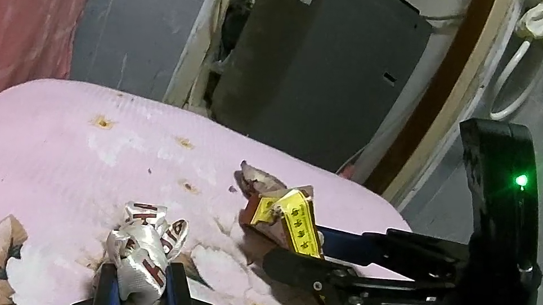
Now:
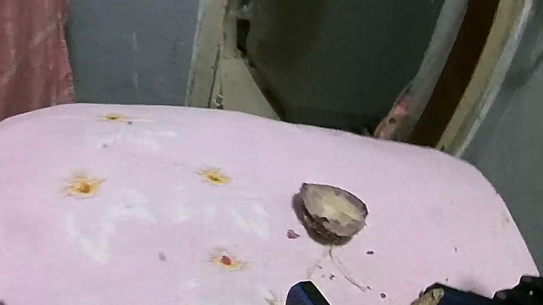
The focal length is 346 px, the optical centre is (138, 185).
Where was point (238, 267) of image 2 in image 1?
[195, 192]
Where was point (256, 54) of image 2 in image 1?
[221, 104]
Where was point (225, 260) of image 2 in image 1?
[187, 186]
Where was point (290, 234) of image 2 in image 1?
[230, 189]
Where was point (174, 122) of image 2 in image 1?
[161, 108]
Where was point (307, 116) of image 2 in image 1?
hidden
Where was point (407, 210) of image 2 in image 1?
[319, 202]
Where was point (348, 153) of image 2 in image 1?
[279, 159]
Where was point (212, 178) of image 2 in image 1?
[183, 143]
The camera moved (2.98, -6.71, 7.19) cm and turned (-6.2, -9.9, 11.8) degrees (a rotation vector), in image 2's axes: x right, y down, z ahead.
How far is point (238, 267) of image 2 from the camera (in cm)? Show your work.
In image 1: (195, 192)
Lens distortion: small
With the camera's turn undone = (195, 192) rotated by (6.2, 9.9, -11.8) degrees = (255, 135)
Shift in y = 135 − 267 = -132 px
Pixels from centre = 135 − 185 = -50 px
Depth = (focal length × move down − pixels from centre × move ahead) ÷ shift = (346 × (-6.71) − (-50) × 7.19) ÷ (-132) = (-2321.66 − (-359.5)) ÷ (-132) = -1962.16 ÷ (-132) = 14.9 cm
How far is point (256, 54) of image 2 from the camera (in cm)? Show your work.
In image 1: (221, 104)
Lens distortion: too large to triangulate
Depth by eye ≈ 125.1 cm
